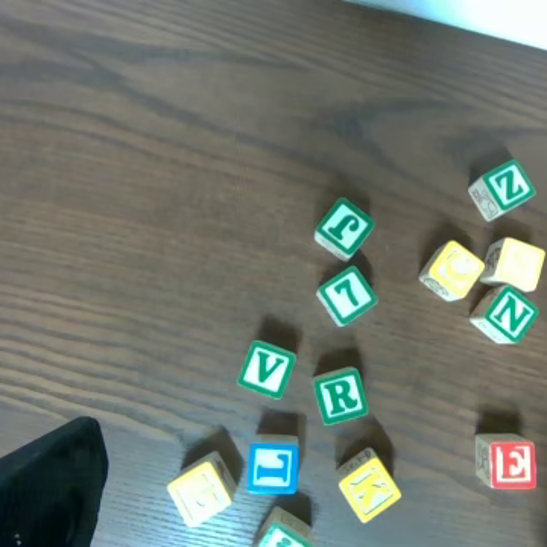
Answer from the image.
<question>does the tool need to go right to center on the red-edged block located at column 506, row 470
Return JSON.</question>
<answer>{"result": true}</answer>
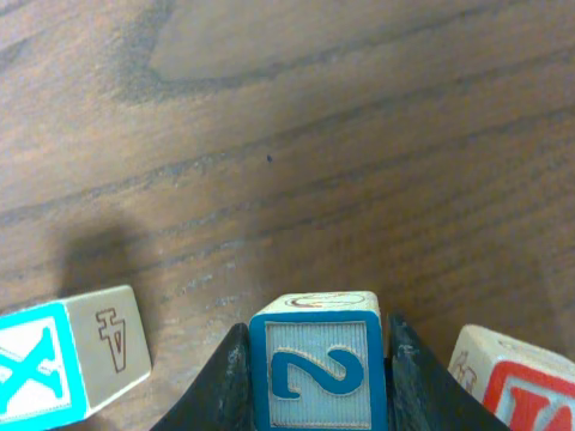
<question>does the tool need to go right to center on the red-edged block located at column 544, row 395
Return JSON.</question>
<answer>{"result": true}</answer>
